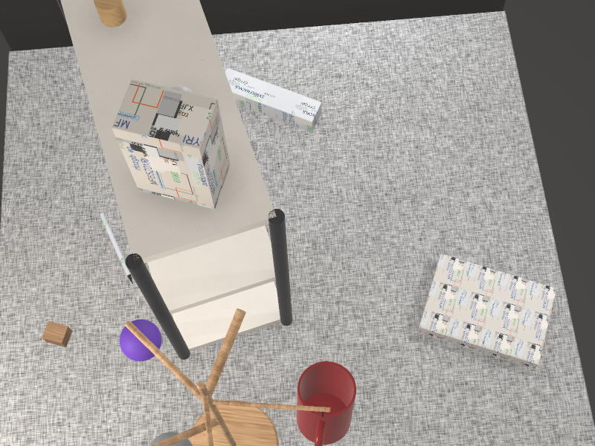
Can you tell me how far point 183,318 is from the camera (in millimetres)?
1448

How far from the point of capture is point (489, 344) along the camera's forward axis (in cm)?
140.5

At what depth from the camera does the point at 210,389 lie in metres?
1.018

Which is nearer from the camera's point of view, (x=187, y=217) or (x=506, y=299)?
(x=187, y=217)

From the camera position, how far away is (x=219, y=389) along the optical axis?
55.81 inches

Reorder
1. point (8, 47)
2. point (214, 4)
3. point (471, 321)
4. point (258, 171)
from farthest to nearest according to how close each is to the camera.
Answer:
point (8, 47)
point (214, 4)
point (471, 321)
point (258, 171)

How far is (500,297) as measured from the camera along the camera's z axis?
1.435m

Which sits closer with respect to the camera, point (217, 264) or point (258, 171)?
point (258, 171)

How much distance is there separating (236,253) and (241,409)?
28.1 cm

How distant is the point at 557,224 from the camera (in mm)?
2223

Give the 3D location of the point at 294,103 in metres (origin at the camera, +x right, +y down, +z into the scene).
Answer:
(-0.006, -0.214, 1.574)

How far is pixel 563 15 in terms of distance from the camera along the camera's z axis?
246.7 cm

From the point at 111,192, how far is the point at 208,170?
0.623 metres

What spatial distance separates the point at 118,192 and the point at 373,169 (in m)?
0.611

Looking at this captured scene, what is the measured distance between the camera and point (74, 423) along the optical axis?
4.594 feet

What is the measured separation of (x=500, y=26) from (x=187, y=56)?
77.0 centimetres

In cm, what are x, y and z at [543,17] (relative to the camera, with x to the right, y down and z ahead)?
(69.2, -57.9, 246.5)
